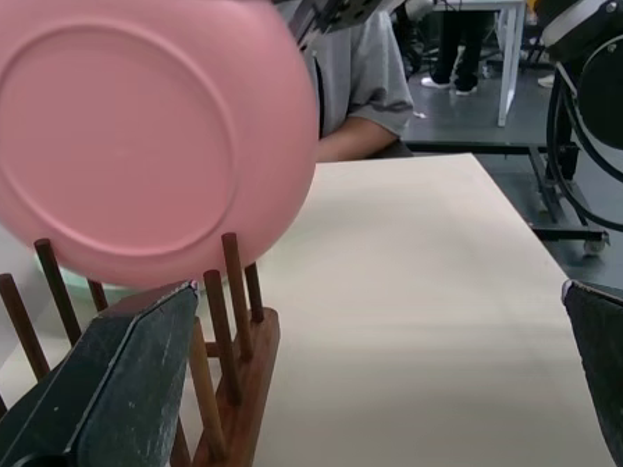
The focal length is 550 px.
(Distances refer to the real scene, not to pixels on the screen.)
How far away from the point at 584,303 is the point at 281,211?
21.6cm

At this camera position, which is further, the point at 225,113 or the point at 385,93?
the point at 385,93

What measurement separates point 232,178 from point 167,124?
4.0 cm

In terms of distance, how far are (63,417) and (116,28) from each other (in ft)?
0.741

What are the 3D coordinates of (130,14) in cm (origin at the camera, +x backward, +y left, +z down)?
(-24.7, 7.8, -9.4)

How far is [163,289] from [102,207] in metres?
0.219

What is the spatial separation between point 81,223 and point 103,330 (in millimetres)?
245

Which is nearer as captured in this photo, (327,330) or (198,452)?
(198,452)

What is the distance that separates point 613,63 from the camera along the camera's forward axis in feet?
0.951

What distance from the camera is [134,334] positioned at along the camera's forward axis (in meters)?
0.075

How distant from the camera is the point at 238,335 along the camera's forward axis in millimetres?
322

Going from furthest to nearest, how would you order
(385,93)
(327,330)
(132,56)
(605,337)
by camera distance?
1. (385,93)
2. (327,330)
3. (132,56)
4. (605,337)

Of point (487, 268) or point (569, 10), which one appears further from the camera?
point (487, 268)

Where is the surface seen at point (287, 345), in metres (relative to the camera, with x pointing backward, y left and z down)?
(-0.358, 0.016, 0.074)

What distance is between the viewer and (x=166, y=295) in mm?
90

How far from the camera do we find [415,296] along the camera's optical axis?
0.398m

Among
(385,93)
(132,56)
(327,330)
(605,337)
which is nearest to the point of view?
(605,337)

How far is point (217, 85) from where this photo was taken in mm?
258

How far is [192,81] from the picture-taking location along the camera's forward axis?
0.258m

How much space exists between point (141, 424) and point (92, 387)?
12 mm

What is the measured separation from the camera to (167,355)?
0.281 ft

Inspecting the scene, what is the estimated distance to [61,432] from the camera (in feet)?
0.197

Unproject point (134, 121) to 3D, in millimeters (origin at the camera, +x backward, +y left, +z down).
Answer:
(-271, 85, -53)
